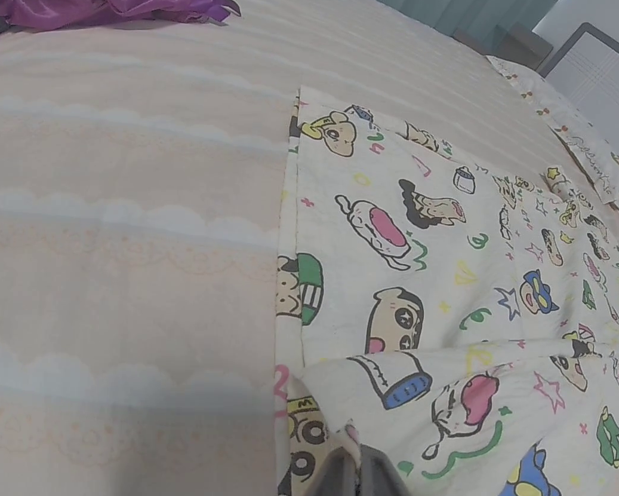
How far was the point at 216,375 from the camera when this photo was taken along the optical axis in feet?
0.352

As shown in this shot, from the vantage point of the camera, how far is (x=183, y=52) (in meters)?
0.248

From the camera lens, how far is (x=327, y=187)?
0.620 feet

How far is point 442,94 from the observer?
1.404 ft

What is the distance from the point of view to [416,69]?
0.468 meters

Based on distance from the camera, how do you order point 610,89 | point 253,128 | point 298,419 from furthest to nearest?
1. point 610,89
2. point 253,128
3. point 298,419

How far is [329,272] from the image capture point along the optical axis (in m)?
0.149

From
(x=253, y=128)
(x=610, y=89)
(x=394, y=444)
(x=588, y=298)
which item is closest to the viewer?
(x=394, y=444)

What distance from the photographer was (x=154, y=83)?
20.7 cm

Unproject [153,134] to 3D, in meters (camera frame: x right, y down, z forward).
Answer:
(-0.094, -0.069, 0.176)

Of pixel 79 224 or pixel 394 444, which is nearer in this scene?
pixel 394 444

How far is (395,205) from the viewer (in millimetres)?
202

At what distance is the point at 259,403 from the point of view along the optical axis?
0.105 m

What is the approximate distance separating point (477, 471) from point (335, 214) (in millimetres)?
144

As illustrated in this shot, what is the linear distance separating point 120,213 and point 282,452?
12.5 cm

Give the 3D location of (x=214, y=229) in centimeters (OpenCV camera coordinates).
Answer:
(-4.6, -0.9, 14.8)

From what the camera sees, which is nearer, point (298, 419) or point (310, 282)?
point (298, 419)

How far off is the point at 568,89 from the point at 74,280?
164.6 centimetres

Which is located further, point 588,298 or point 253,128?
point 588,298

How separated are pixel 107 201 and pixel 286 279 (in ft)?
0.313

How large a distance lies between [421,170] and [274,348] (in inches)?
7.51

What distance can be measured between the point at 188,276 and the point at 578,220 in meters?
0.481

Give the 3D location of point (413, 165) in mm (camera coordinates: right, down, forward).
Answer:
(83, -69, 240)
